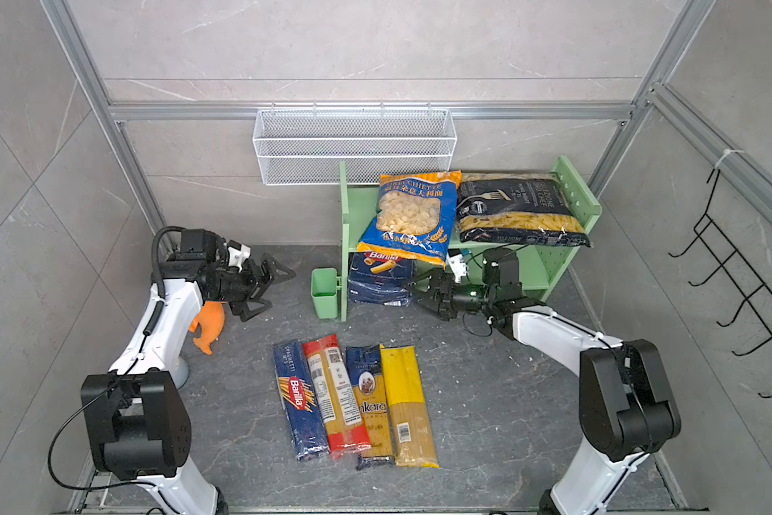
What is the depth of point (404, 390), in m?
0.907
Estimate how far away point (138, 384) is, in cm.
47.9
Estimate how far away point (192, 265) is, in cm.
63.7
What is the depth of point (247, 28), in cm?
81.5
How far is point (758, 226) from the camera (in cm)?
69.1
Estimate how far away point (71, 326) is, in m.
0.847
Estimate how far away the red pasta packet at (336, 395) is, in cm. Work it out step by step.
Edges: (322, 338), (351, 452)
Physical size ≈ 26.4 cm
Size in the image = √((351 - 322)² + (452 - 338)²) = 118 px
Focal length ≈ 410 px
Depth = focal length · physical size / size in the image = 410 · 26.4 / 118 = 91.7 cm
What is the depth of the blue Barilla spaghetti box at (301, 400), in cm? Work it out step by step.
Edges: (288, 341), (314, 458)
Physical size ≈ 26.9 cm
Size in the image = √((314 - 288)² + (458 - 341)²) = 120 px
Depth = focal length · physical size / size in the image = 410 · 26.9 / 120 = 91.9 cm
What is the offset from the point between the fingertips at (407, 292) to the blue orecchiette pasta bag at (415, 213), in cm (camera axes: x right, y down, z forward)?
0.7, -15.9, -5.9
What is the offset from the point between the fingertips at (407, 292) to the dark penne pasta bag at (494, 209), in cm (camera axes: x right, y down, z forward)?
17.0, -17.0, -4.6
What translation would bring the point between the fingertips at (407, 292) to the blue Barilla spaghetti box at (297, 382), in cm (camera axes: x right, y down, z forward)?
-23.8, 19.9, 2.7
